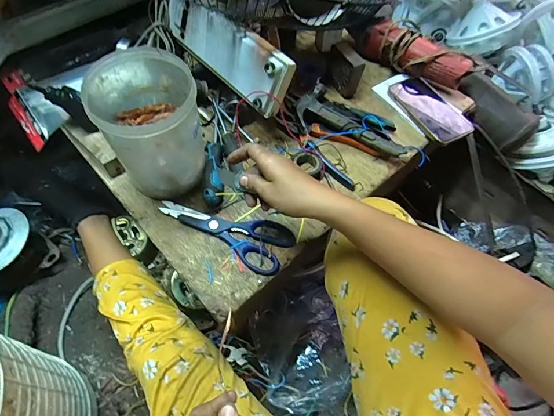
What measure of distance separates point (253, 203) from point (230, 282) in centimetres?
12.3

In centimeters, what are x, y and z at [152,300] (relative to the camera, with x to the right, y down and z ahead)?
(-21.8, 16.1, 57.8)

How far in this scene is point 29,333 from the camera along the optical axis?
2.190 feet

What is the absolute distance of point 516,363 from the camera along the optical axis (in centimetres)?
31.7

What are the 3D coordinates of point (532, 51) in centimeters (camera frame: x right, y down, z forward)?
(54.6, -33.6, 76.6)

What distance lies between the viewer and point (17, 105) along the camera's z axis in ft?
1.850

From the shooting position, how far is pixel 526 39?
0.819 meters

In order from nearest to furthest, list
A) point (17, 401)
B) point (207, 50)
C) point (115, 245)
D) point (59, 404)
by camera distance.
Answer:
point (17, 401)
point (59, 404)
point (207, 50)
point (115, 245)

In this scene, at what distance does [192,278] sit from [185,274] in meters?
0.012

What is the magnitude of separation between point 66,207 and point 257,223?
0.459 meters

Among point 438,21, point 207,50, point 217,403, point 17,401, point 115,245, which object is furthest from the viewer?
point 438,21

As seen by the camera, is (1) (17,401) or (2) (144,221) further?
(2) (144,221)

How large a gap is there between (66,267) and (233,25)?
665mm

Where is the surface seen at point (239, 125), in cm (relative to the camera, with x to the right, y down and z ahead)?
(-6.9, -14.6, 60.0)

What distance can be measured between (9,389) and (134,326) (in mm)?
192

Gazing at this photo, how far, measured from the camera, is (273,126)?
0.618m

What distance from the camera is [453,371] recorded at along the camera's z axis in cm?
40.5

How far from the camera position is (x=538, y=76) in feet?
2.448

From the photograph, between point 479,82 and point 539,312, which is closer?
point 539,312

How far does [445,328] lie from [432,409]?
9.4 cm

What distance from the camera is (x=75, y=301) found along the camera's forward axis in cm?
73.6

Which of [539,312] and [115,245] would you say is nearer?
[539,312]

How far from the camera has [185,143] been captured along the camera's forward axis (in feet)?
1.481
